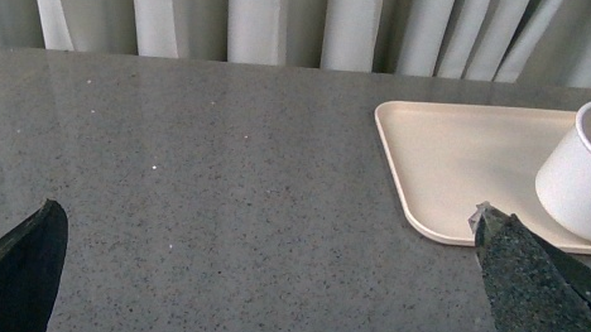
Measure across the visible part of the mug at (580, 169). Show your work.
Real size ≈ 10.9 cm
Edges: (580, 107), (580, 236)
Size in pixels = 236 - 107 = 129 px
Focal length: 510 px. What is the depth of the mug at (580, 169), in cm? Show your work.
Depth = focal length × real size / size in pixels = 510 × 10.9 / 129 = 43.1 cm
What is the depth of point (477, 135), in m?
0.561
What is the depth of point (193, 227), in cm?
43.1
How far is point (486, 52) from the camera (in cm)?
66.3
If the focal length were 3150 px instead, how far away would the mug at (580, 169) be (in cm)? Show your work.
Depth = focal length × real size / size in pixels = 3150 × 10.9 / 129 = 266.2 cm
